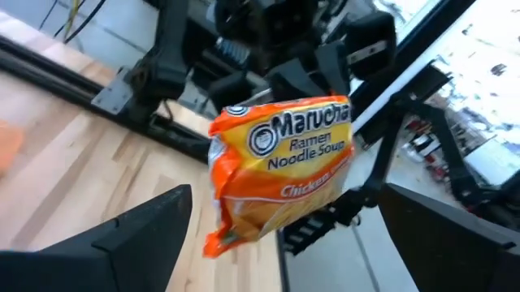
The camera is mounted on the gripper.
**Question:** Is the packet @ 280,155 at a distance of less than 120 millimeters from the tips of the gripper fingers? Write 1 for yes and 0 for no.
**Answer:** 1

